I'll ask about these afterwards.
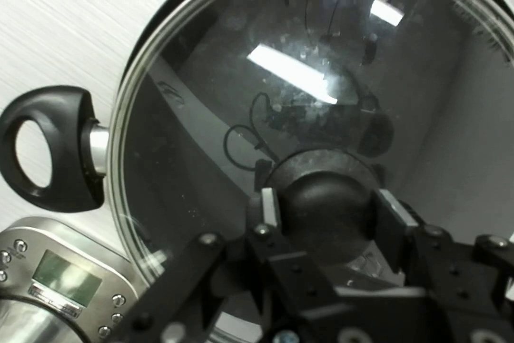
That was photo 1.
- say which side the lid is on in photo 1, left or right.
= right
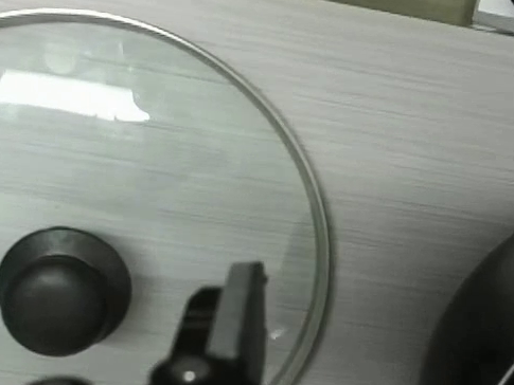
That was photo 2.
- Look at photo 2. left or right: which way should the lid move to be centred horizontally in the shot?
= right
